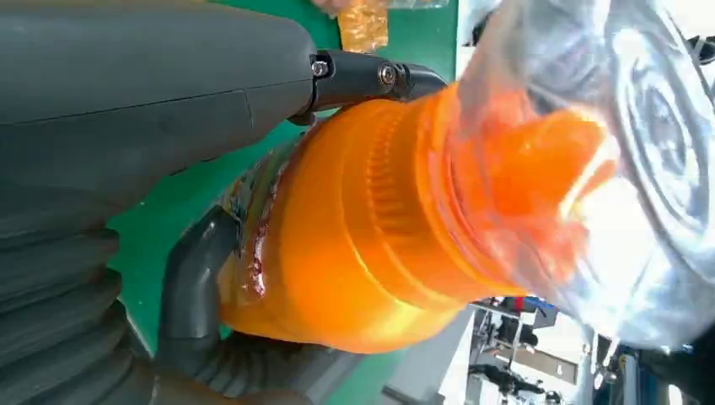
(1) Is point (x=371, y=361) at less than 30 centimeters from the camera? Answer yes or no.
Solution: No.
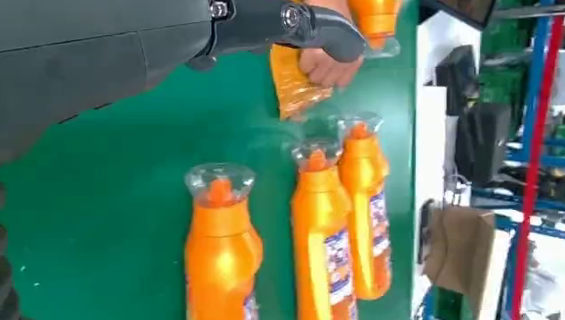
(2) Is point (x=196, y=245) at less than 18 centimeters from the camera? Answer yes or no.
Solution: No.
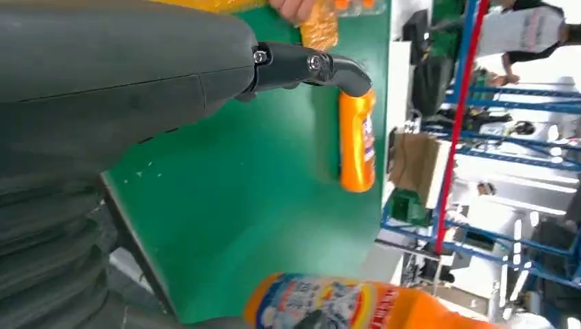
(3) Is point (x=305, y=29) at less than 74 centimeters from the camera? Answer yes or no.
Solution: Yes.
